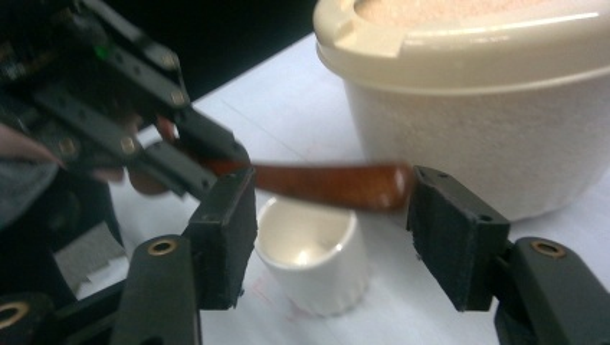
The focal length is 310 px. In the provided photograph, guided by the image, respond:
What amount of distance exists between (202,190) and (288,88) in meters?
0.349

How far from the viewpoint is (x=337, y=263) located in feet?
0.547

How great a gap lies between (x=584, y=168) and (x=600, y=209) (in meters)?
0.064

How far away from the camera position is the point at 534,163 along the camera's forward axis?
159 mm

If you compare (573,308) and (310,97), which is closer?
(573,308)

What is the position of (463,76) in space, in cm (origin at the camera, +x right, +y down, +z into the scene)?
(6.5, -3.9, 12.6)

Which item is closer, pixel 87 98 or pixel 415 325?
pixel 87 98

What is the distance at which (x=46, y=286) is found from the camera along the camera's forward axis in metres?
0.373

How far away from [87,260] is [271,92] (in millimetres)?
1011

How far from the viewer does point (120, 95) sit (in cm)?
17.2

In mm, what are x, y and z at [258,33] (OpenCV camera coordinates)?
(-168, -516, 1151)

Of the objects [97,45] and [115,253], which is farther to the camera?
[115,253]

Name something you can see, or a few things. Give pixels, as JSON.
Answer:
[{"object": "handle", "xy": [322, 186]}]

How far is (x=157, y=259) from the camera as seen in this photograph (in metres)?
0.064

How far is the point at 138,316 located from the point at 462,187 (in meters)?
0.081

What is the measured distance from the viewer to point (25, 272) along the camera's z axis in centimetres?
34.4

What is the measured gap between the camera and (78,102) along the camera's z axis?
144 millimetres

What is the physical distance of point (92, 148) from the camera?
0.145 m
